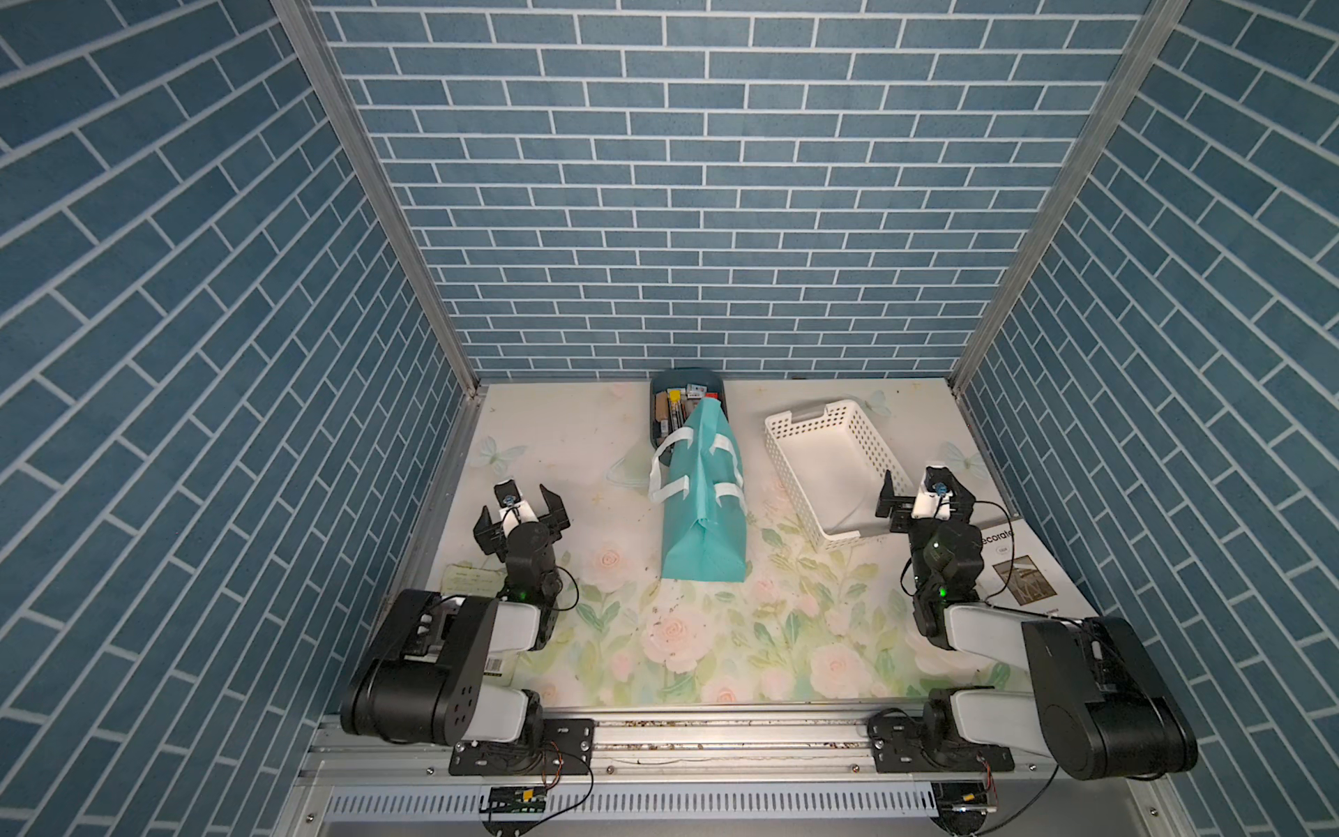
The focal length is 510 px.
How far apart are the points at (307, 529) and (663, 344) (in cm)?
74.0
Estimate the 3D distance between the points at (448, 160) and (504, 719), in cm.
86.7
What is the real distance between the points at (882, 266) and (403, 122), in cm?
89.0
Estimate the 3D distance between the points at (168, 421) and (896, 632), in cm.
102.4
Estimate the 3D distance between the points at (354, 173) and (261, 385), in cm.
41.6
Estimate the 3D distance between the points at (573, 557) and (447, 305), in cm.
61.0
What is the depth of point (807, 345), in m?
1.19
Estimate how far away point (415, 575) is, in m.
0.94
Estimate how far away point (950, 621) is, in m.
0.66
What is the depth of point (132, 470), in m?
0.52
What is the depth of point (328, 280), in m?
0.80
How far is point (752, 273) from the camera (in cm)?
104.1
